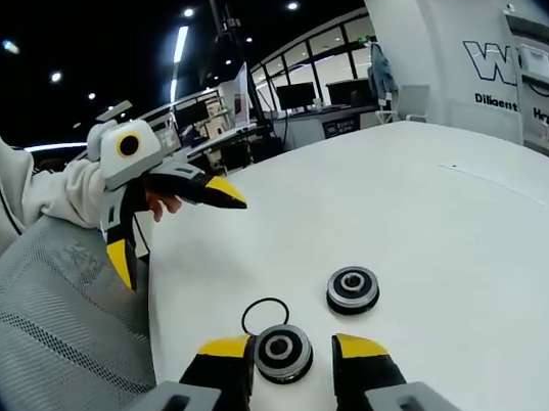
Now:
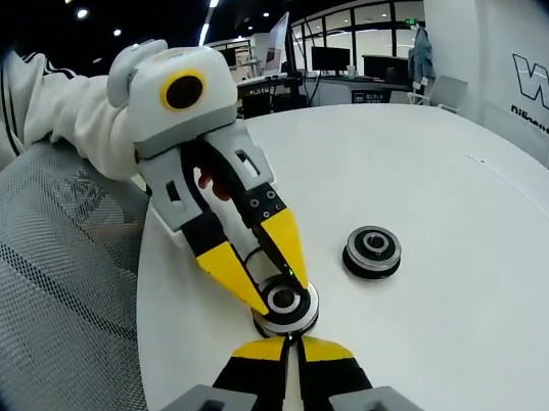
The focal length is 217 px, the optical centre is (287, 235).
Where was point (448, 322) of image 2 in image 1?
[435, 335]
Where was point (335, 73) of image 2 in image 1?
[304, 108]
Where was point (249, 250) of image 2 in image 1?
[246, 306]
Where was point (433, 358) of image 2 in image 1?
[426, 370]
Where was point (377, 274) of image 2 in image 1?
[361, 308]
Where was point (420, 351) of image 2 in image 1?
[411, 366]
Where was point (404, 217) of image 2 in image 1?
[381, 247]
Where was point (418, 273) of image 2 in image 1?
[400, 297]
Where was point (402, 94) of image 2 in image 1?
[370, 115]
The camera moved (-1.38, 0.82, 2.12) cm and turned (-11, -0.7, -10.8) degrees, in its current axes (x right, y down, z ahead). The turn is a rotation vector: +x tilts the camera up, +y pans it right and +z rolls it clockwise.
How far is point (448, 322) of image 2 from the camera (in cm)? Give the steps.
In image 1: (435, 335)
Lens distortion: too large to triangulate
Depth by eye ~ 10.9 cm
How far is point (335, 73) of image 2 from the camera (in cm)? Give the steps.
In image 1: (304, 108)
Lens distortion: too large to triangulate
Depth by eye ~ 208.5 cm
